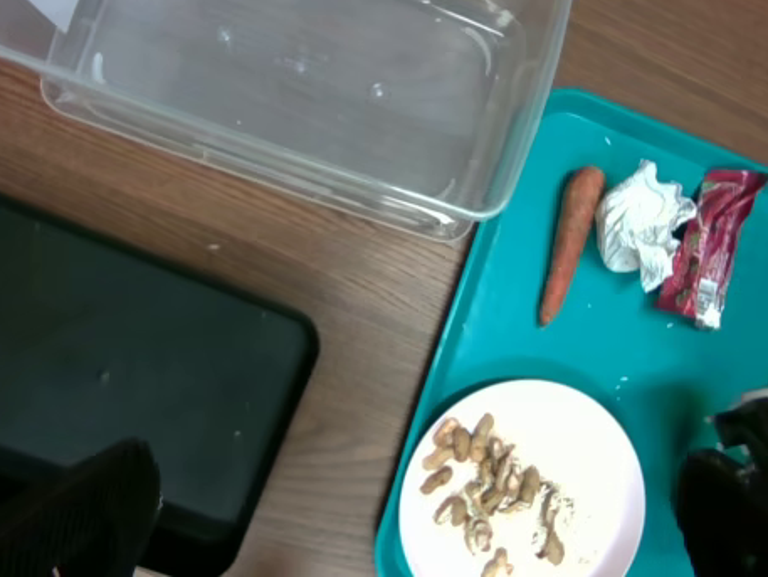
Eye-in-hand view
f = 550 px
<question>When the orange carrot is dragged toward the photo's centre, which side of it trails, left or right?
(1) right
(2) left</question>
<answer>1</answer>
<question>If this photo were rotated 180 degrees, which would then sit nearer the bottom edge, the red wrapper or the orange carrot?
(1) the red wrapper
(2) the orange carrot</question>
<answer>2</answer>
